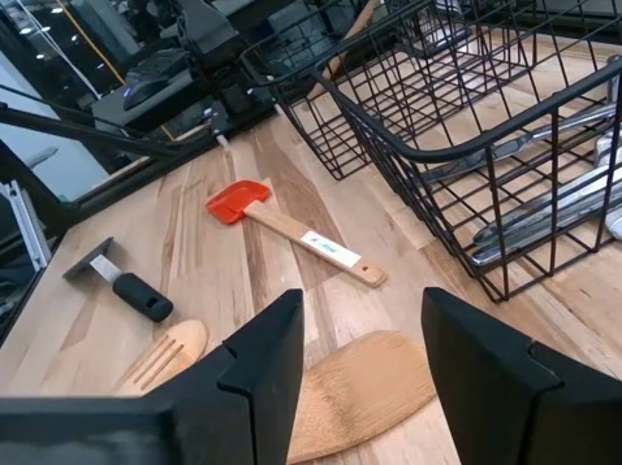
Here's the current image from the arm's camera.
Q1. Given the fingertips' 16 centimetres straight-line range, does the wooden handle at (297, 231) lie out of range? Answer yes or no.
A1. yes

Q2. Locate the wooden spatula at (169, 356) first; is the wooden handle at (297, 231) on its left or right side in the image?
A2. right

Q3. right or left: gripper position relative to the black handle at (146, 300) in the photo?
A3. right

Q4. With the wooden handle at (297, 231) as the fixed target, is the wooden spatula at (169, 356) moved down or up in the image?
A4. up

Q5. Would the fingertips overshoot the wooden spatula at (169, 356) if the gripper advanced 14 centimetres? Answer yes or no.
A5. no

